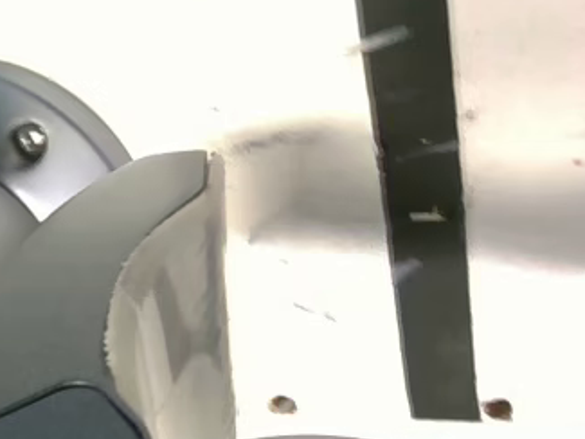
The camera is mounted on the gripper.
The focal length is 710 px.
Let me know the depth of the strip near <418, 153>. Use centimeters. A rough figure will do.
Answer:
18cm
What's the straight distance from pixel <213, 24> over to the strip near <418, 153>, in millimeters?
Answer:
61mm
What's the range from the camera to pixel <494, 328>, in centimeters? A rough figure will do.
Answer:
20cm
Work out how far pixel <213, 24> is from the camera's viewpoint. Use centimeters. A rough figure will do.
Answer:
18cm
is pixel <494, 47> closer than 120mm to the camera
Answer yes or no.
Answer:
no
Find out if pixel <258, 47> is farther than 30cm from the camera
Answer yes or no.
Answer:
no
